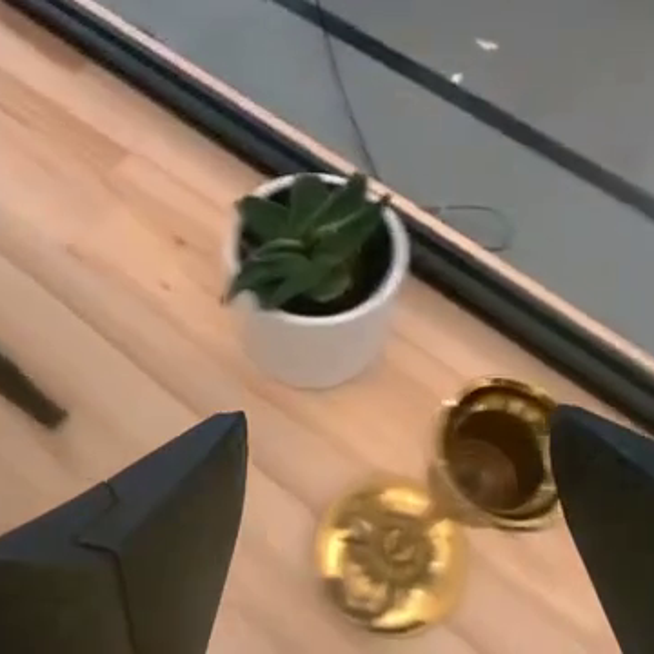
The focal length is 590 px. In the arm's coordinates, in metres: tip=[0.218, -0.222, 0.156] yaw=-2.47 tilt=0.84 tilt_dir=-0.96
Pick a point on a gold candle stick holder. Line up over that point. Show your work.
Gold candle stick holder: pixel (387, 545)
Spot straight below the gripper: (350, 548)
Offset right in the image: about 0.016 m
Offset up in the image: about 0.001 m
Image right, in the arm's axes = (cos(yaw), sin(yaw)) = (cos(-2.47), sin(-2.47)) = (-0.783, -0.622)
Image up, in the arm's axes = (-sin(yaw), cos(yaw)) = (0.622, -0.783)
Move = offset right * image right + offset up * image up = 0.016 * (-0.783, -0.622) + 0.001 * (0.622, -0.783) = (-0.012, -0.011) m
Goal = tip + move = (0.218, -0.222) + (-0.012, -0.011) = (0.206, -0.233) m
Distance to move = sqrt((-0.012)^2 + (-0.011)^2) = 0.016 m
Already lined up (within 0.02 m)? 0.016 < 0.02, so yes
